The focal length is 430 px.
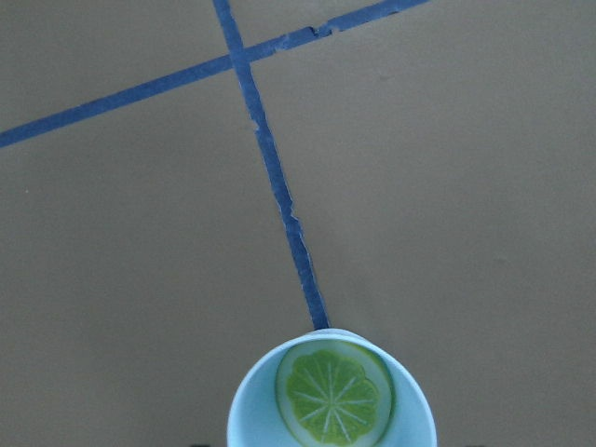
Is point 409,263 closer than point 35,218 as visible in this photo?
Yes

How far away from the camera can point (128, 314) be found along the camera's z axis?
25.6 cm

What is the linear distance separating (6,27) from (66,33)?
1.70 inches

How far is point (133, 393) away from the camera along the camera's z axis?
0.251 metres

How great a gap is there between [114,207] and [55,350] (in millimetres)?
92

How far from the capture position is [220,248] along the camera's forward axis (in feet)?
0.837

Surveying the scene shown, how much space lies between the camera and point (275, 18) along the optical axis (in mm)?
267

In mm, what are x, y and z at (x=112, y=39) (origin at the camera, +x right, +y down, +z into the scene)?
(-119, -116, 274)

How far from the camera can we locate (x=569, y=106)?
9.76 inches

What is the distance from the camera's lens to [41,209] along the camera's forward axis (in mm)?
266

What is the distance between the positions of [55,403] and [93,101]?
184 mm

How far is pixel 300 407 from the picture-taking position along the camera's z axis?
0.778 feet

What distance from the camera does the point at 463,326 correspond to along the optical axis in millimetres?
240

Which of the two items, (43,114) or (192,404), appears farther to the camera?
(43,114)

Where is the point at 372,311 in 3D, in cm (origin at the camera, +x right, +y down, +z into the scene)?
(4.2, 5.1, 24.5)

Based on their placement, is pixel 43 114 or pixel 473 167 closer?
pixel 473 167

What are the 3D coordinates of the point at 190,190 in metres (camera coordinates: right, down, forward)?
(-0.066, -0.019, 0.260)

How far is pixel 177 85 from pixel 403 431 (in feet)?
0.783

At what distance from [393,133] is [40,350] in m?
0.247

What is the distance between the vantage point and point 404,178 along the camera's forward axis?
0.823 feet

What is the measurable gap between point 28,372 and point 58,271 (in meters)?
0.062
